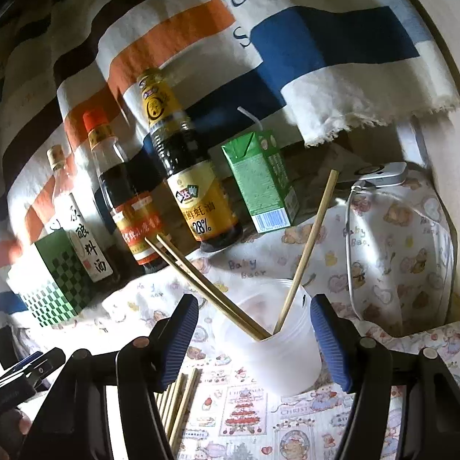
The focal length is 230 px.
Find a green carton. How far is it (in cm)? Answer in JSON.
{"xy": [253, 155], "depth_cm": 21.6}
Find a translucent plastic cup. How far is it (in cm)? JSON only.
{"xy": [286, 364], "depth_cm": 17.9}
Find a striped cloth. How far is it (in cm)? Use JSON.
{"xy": [318, 65], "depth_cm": 12.6}
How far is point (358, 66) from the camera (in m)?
0.12
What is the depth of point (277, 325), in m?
0.22
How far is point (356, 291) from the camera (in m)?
0.27
